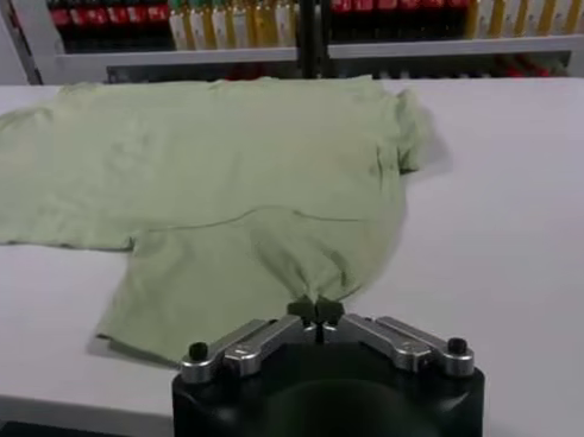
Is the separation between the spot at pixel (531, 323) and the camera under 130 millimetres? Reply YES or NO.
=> NO
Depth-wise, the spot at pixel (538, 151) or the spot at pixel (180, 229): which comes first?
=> the spot at pixel (180, 229)
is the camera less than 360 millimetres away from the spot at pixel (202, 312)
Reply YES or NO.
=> YES
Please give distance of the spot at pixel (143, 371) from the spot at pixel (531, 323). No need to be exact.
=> about 218 millimetres
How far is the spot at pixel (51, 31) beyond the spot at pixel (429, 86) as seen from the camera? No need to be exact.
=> about 830 millimetres
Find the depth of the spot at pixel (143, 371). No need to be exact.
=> about 212 millimetres
